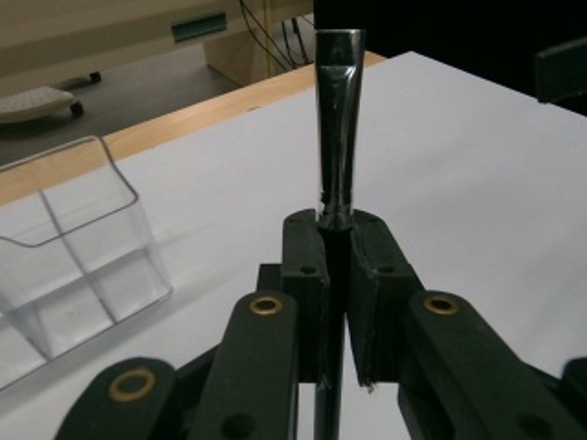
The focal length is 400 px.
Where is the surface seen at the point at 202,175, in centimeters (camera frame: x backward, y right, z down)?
(-37.6, -8.6, -4.3)

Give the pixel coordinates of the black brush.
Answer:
(338,120)

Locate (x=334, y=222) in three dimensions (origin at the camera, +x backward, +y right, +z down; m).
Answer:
(-0.086, 0.009, 0.001)

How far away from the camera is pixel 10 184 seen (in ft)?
0.73

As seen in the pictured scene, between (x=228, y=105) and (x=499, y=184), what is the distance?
13.28 inches

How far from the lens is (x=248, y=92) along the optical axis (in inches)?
21.47

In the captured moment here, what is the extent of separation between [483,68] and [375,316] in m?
1.34

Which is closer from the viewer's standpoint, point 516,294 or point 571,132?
point 516,294

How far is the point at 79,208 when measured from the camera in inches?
9.80

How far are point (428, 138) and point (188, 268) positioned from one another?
27.4 centimetres

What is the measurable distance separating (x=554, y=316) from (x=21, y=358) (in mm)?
326

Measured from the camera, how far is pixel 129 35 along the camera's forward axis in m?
1.32

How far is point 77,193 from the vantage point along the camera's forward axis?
24.4 cm

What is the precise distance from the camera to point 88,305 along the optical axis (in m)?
0.23

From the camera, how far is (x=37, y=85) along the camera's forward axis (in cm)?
123.3

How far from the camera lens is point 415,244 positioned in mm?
304

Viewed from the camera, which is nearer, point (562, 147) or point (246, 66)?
point (562, 147)

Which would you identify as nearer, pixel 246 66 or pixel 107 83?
pixel 246 66
